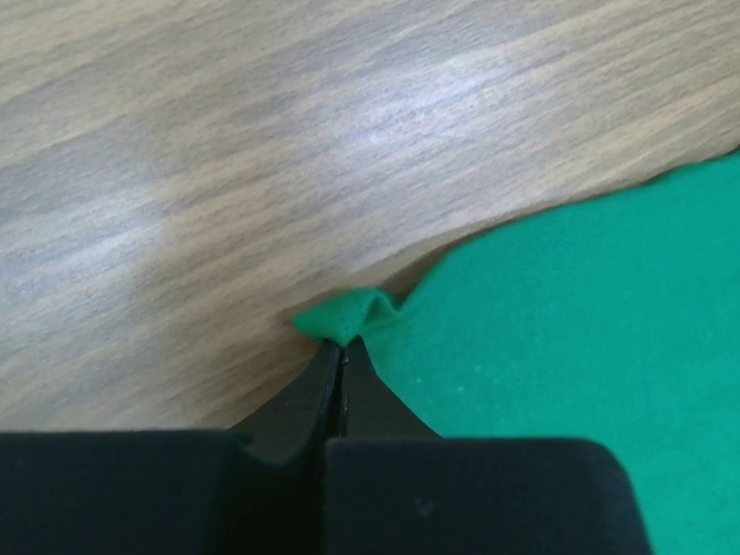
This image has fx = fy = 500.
Q1. Estimate depth: the surface at 631,70.
A: 12.5 in
B: 6.6 in
A1. B: 6.6 in

Q2. Which is at less depth: the surface at 266,63 or the surface at 691,440?
A: the surface at 266,63
B: the surface at 691,440
A2. A: the surface at 266,63

Q3. The surface at 29,526 — depth?
A: 1.2 in
B: 2.2 in
A3. A: 1.2 in

Q4. Let me know the depth of the surface at 612,248.
A: 4.0 in
B: 11.9 in
C: 6.9 in
D: 20.7 in
A4. C: 6.9 in

Q5. Guess how far the surface at 707,235 is from the lens.
A: 7.3 in
B: 14.8 in
A5. A: 7.3 in

Q6. Please tell me the depth of the surface at 387,142 as seen from the camera.
A: 8.3 in
B: 17.0 in
C: 5.8 in
D: 11.9 in
A6. C: 5.8 in

